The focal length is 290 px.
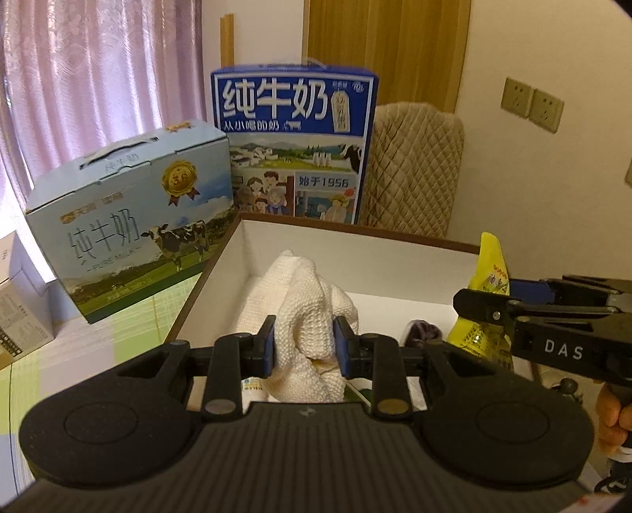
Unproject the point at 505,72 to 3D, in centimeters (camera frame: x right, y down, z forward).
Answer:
(50.9, -46.3, 52.8)

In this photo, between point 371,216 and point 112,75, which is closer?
point 371,216

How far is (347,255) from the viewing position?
1.247ft

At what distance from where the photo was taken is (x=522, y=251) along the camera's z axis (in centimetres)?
67.7

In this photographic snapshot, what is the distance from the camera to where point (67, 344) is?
1.016 ft

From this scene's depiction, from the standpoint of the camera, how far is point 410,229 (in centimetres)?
77.7

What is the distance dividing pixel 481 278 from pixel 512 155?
67.3cm

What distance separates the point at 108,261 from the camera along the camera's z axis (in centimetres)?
32.0

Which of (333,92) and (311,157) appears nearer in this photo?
(333,92)

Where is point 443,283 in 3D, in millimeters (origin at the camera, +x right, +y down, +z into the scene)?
(189, 44, 380)

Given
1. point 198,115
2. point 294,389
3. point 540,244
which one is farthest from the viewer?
point 198,115

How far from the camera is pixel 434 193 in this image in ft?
2.485

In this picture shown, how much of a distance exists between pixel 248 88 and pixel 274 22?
0.862 feet

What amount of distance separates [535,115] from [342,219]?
58.3cm

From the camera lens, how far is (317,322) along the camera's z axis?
0.136m

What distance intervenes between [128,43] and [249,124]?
0.951 meters

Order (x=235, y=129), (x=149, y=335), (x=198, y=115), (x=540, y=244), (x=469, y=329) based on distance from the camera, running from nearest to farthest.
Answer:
(x=469, y=329) < (x=149, y=335) < (x=235, y=129) < (x=540, y=244) < (x=198, y=115)

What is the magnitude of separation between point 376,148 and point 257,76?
11.33 inches

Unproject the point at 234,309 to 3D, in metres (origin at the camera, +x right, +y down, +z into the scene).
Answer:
(-0.099, 0.077, 0.381)

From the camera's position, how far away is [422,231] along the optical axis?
31.89 inches

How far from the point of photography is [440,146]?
67.3 cm

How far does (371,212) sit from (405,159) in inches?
5.71

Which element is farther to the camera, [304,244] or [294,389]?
[304,244]
